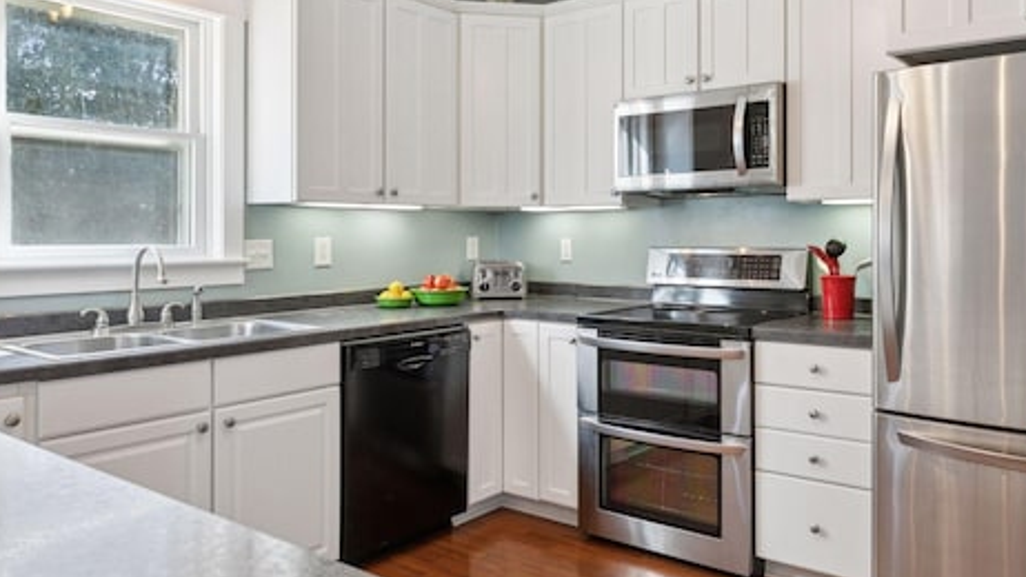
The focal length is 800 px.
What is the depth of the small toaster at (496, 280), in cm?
398.2
